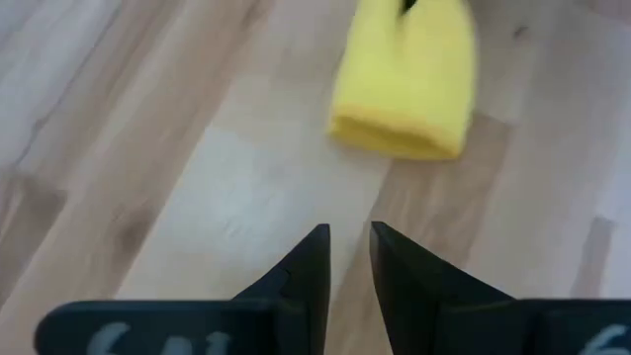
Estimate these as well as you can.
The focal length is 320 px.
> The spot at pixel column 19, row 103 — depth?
16.1 cm
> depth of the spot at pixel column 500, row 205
14.3 cm
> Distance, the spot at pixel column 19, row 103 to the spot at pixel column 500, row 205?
23.9 cm
